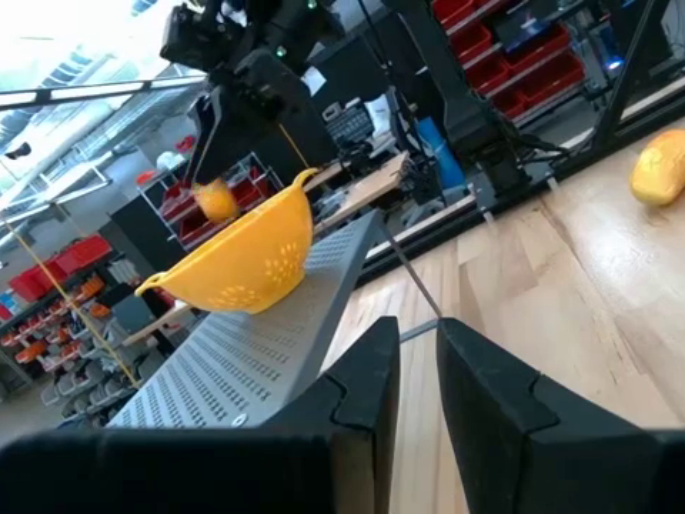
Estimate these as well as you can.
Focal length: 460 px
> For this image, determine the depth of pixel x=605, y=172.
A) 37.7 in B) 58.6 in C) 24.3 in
C
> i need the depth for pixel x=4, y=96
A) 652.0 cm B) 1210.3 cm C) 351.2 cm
C
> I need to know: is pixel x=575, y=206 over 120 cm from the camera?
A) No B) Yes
A
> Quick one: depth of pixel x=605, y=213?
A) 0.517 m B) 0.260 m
A
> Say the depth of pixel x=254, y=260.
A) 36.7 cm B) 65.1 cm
A
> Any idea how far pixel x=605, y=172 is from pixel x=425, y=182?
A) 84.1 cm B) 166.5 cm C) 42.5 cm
B
